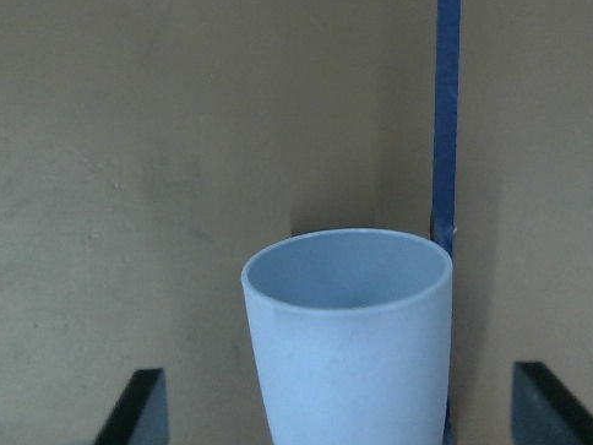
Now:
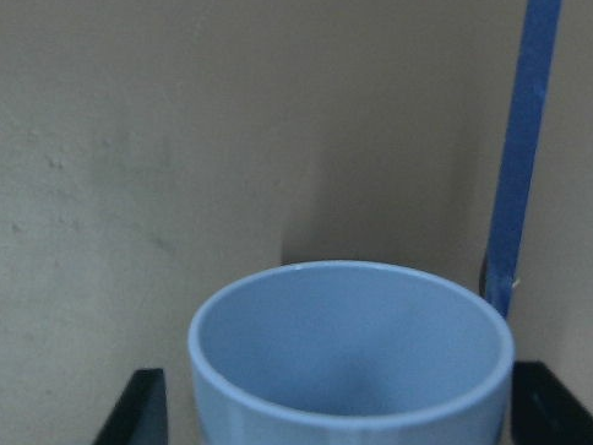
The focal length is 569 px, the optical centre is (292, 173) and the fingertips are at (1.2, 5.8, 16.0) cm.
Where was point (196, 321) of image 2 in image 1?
[244, 272]
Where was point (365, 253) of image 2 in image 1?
[349, 221]
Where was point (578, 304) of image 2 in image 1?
[501, 241]
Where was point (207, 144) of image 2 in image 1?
[226, 159]
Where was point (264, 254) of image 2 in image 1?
[276, 232]
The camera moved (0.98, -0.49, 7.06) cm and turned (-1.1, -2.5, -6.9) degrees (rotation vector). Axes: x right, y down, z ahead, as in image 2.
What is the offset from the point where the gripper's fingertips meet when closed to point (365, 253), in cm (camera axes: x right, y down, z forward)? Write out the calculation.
Same point in image 1: (349, 221)
Lens distortion: small
Corrected for the turn = (349, 221) rotated by (1.1, 2.5, 6.9) degrees = (368, 218)
Parallax in y = 218 - 253 = -35 px
Pixels from centre = 218 - 173 = 45 px
Depth = (focal length × move down - pixels from centre × move ahead) / parallax = (569 × (-0.49) - 45 × 7.06) / (-35) = (-278.81 - 317.7) / (-35) = -596.51 / (-35) = 17.0 cm
Right of the camera = (x - centre x) × depth / focal length = (365 - 292) × 17.0 / 569 = 2.2 cm
Down from the camera = (y - centre y) × depth / focal length = (253 - 173) × 17.0 / 569 = 2.4 cm
Offset = (right, down, depth) - fingertips = (2.2, 2.4, 17.0) - (1.2, 5.8, 16.0) = (1.0, -3.4, 1.0) cm
Between the fingers? no
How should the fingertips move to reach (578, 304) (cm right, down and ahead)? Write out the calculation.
Same point in image 1: (501, 241)
Lens distortion: small
Corrected for the turn = (501, 241) rotated by (1.1, 2.5, 6.9) degrees = (520, 257)
Parallax in x = 520 - 578 = -58 px
Pixels from centre = 520 - 292 = 228 px
Depth = (focal length × move right - pixels from centre × move ahead) / parallax = (569 × 0.98 - 228 × 7.06) / (-58) = (557.62 - 1609.68) / (-58) = -1052.06 / (-58) = 18.1 cm
Right of the camera = (x - centre x) × depth / focal length = (578 - 292) × 18.1 / 569 = 9.1 cm
Down from the camera = (y - centre y) × depth / focal length = (304 - 173) × 18.1 / 569 = 4.2 cm
Offset = (right, down, depth) - fingertips = (9.1, 4.2, 18.1) - (1.2, 5.8, 16.0) = (7.9, -1.6, 2.1) cm
Between the fingers? no
